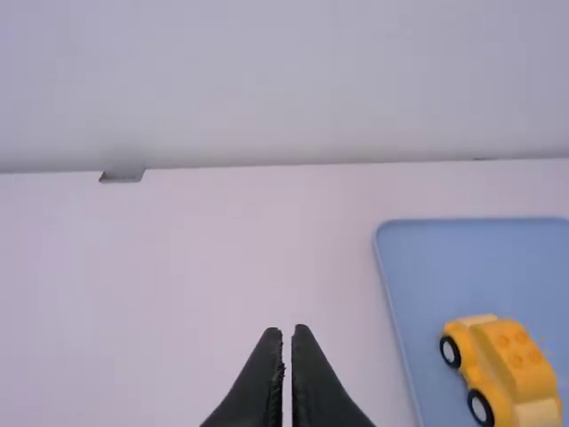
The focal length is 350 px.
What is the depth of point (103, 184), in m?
0.524
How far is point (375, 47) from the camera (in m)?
0.455
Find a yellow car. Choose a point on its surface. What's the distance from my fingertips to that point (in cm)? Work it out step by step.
Where the fingertips would meet: at (288, 345), depth ≈ 9.5 cm
Yellow car: at (517, 360), depth ≈ 26.2 cm
Forward = object depth − fingertip depth = 26.2 − 9.5 = 16.7 cm
Right of the fingertips ≈ 17.5 cm
Down from the fingertips ≈ 7.4 cm
Total distance = √(forward² + right² + down²) = √(16.7² + 17.5² + 7.4²) = 25.3 cm
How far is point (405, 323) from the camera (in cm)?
35.1
